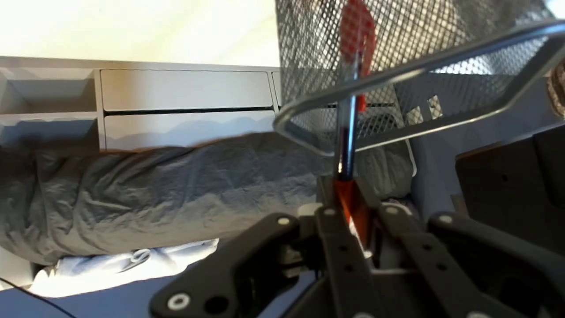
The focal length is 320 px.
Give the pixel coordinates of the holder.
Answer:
(419,35)

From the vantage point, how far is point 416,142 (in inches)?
64.05

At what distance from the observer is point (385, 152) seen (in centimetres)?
157.3

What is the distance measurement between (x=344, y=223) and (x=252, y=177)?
4.162 feet

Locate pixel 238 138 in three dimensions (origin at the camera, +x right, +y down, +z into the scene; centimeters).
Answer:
(-20.7, -10.4, 144.5)

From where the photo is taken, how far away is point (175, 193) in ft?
4.120

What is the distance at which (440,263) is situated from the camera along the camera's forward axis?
0.291 ft

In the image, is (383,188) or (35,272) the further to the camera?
(383,188)

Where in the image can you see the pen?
[346,136]

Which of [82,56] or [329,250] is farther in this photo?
[82,56]

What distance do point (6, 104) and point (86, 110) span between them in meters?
0.259

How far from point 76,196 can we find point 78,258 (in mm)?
271

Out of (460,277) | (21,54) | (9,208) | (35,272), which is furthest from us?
(35,272)

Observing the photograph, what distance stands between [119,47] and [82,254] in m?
1.248

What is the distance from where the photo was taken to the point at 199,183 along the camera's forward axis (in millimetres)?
1296

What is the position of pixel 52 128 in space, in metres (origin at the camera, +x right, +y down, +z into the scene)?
(-0.915, -0.128, 1.279)

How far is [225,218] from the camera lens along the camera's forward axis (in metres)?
1.347

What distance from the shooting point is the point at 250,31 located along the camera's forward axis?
0.793ft

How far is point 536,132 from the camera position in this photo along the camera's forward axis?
0.964 feet
